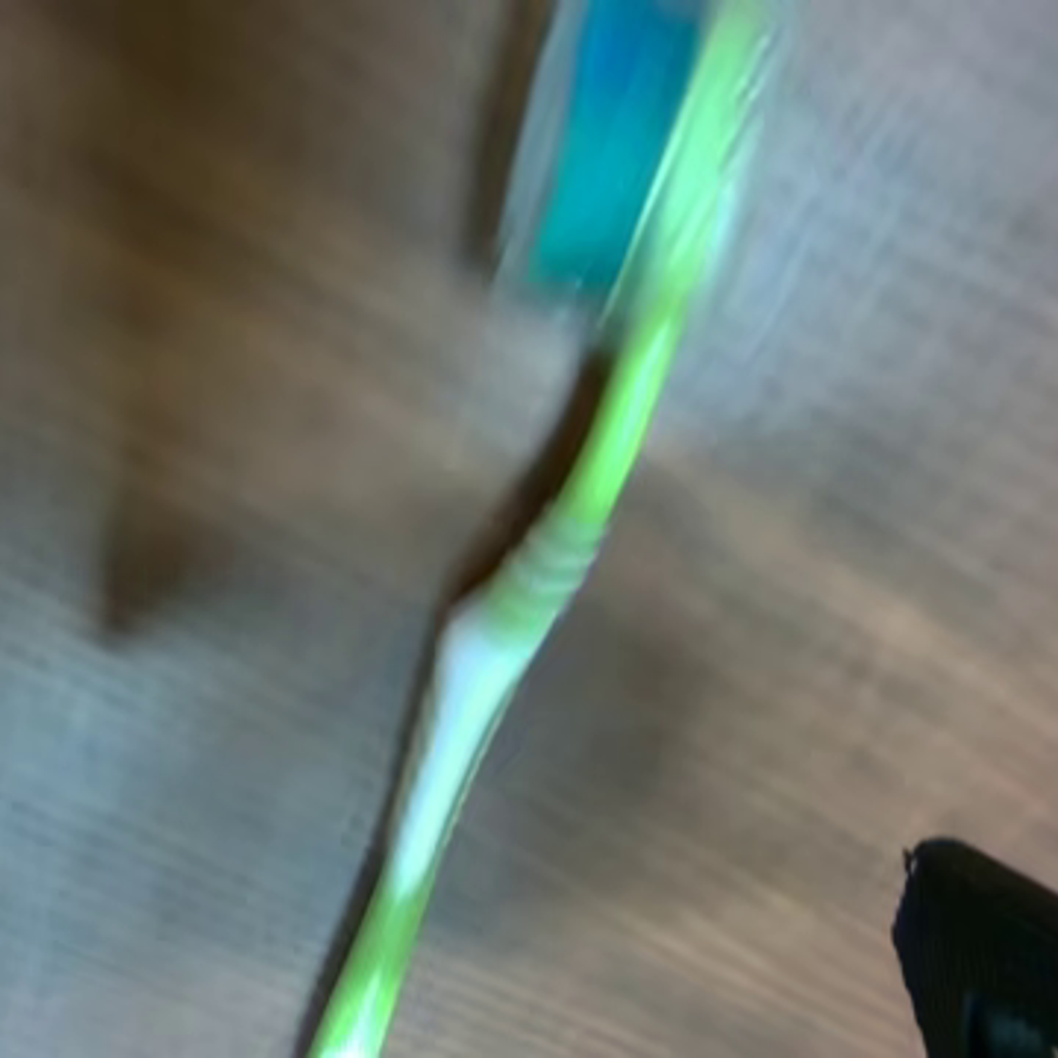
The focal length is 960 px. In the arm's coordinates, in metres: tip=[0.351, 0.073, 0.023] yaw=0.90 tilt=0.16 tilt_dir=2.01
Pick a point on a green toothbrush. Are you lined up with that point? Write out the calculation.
Green toothbrush: at (504, 618)
Going straight down, the gripper lands at: (414, 714)
Offset right in the image ≈ 0.011 m
Offset up in the image ≈ 0.013 m
Image right, in the arm's axes = (cos(yaw), sin(yaw)) = (cos(0.90), sin(0.90)) = (0.622, 0.783)
Image up, in the arm's axes = (-sin(yaw), cos(yaw)) = (-0.783, 0.622)
Move = offset right · image right + offset up · image up = 0.011 · (0.622, 0.783) + 0.013 · (-0.783, 0.622) = (-0.003, 0.017) m
New position = tip + move = (0.351, 0.073) + (-0.003, 0.017) = (0.348, 0.090) m
Distance to move = √((-0.003)² + 0.017²) = 0.017 m
Lined up (within 0.02 m)? 0.017 < 0.02, so yes
